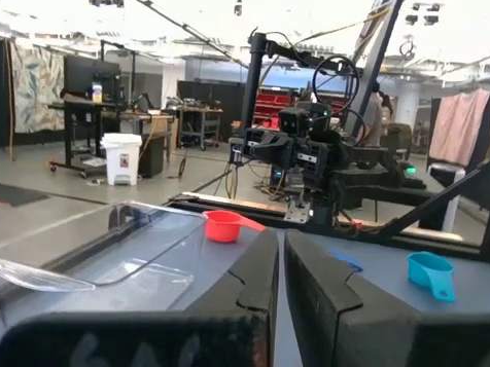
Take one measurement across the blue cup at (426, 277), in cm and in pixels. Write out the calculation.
Physical span ≈ 7.1 cm
Opposite edges: (408, 278), (450, 276)
Span in the image = √((450 − 408)² + (278 − 276)²) = 42 px
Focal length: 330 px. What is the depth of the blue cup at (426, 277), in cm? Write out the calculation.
Distance from the camera = focal length × physical span ÷ span in the image = 330 × 7.1 ÷ 42 = 55.8 cm
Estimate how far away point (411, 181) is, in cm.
115.4
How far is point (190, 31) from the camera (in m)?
5.025
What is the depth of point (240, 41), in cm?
501.6
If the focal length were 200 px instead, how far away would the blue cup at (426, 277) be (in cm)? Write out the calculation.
Distance from the camera = focal length × physical span ÷ span in the image = 200 × 7.1 ÷ 42 = 33.8 cm
